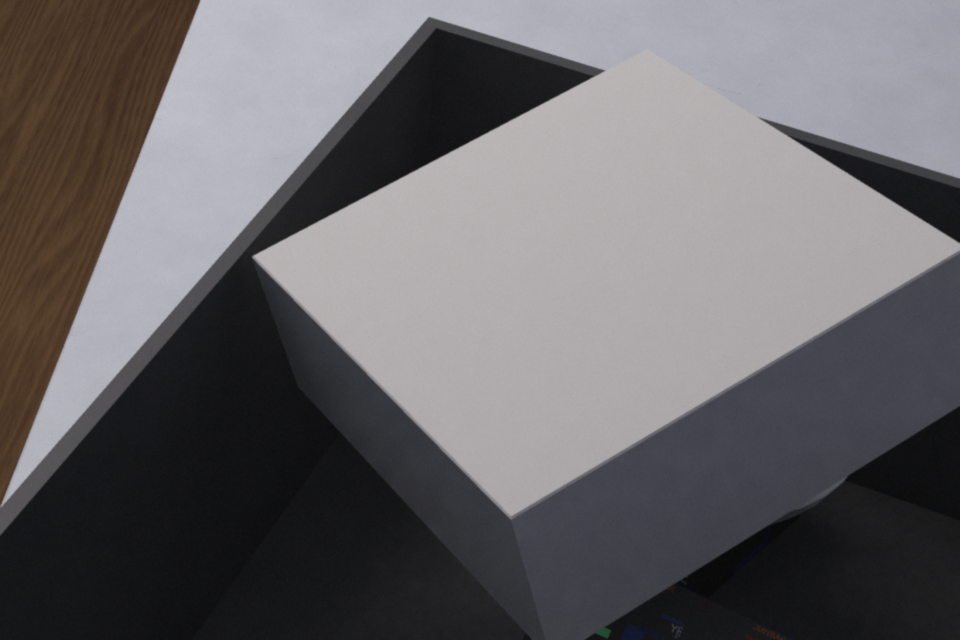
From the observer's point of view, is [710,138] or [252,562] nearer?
[710,138]

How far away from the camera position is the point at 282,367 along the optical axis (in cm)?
102.8

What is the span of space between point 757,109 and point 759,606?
47.0 centimetres

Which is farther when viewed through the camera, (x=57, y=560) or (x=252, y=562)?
(x=252, y=562)

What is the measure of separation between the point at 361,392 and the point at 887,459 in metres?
0.39

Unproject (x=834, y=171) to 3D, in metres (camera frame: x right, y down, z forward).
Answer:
(0.155, -0.065, 0.884)

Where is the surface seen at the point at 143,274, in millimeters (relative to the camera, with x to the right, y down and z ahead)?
(-208, -28, 1249)

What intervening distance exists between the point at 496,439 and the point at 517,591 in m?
0.06

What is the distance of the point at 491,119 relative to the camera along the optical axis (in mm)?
1104

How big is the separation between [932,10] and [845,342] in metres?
0.81

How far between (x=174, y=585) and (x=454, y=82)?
1.029 ft

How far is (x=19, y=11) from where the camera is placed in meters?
2.96

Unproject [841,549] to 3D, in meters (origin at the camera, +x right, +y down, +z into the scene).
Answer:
(0.200, 0.127, 1.115)

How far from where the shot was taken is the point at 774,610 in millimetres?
1078

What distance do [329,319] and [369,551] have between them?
0.24 m

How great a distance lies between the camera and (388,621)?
1051 mm

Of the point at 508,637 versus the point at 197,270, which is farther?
the point at 197,270

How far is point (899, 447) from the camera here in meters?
1.12

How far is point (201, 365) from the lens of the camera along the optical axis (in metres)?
0.93

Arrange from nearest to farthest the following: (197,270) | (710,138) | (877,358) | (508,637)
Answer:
(877,358) → (710,138) → (508,637) → (197,270)

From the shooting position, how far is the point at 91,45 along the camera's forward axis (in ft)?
9.56

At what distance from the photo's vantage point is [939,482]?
112.8 cm

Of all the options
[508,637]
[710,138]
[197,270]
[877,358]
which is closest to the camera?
[877,358]
